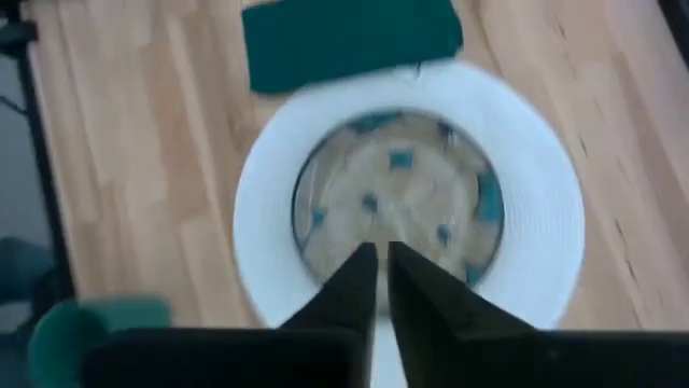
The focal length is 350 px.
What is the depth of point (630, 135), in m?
0.366
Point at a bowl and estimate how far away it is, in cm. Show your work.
Position in the image: (398, 199)
Edge pixels: (295, 238), (495, 176)
Span in the image = sqrt((495 - 295)**2 + (238 - 176)**2) = 209 px
Physical span ~ 21.3 cm
Depth = focal length * physical span / span in the image = 350 * 21.3 / 209 = 35.7 cm
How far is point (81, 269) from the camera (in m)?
0.410
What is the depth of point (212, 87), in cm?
41.8
